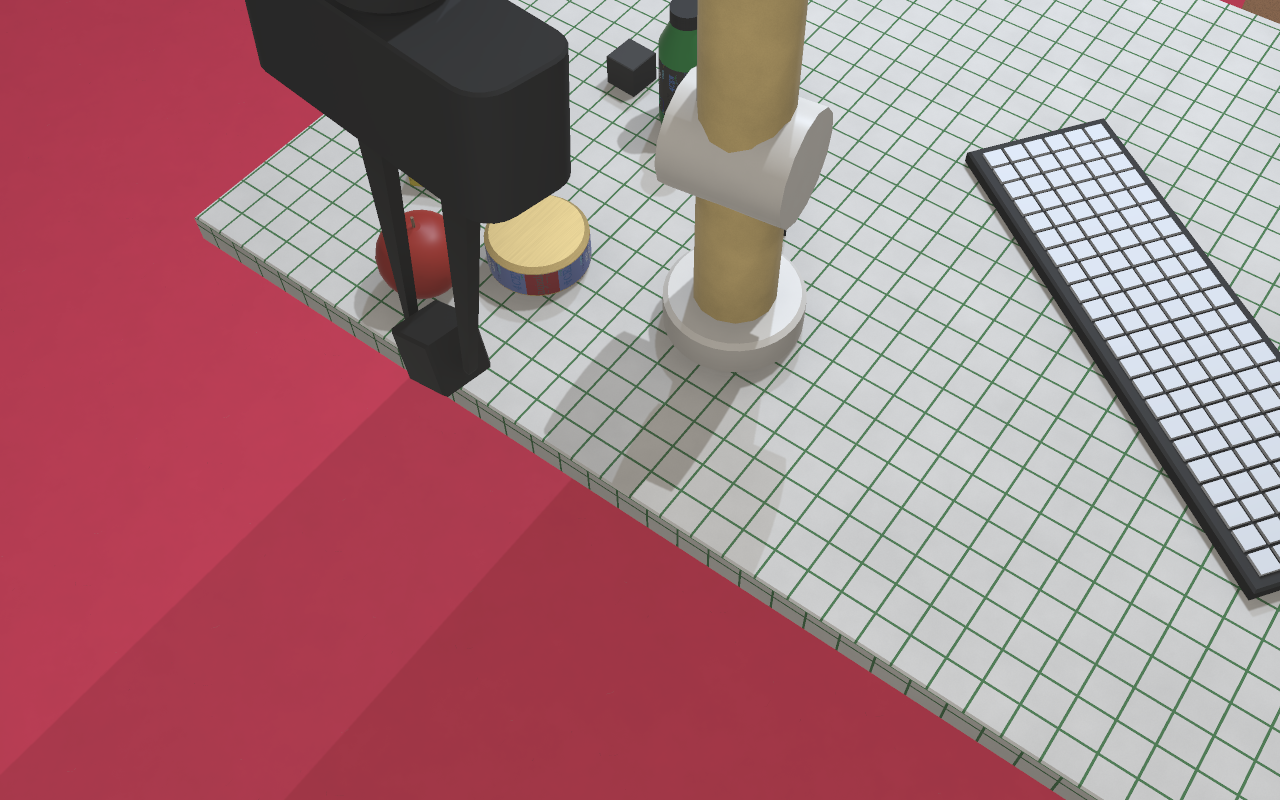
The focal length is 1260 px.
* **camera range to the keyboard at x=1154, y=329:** 96.3 cm
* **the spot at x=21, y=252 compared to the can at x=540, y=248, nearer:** the can at x=540, y=248
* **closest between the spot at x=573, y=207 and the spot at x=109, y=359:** the spot at x=573, y=207
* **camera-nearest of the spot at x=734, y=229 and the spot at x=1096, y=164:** the spot at x=734, y=229
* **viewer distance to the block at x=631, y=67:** 111.8 cm
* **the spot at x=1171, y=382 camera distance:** 93.5 cm
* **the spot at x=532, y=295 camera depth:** 100.9 cm
